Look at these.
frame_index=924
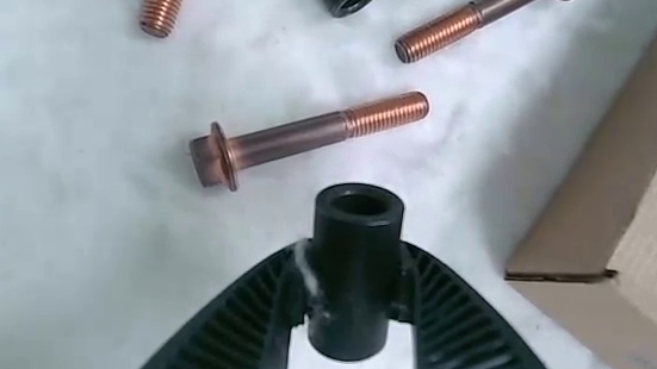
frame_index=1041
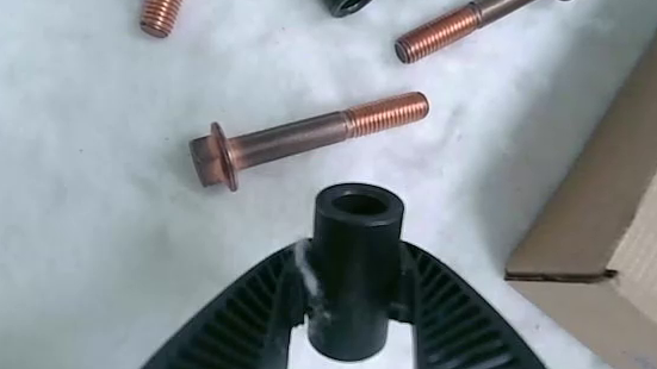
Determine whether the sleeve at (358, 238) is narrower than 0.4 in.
No

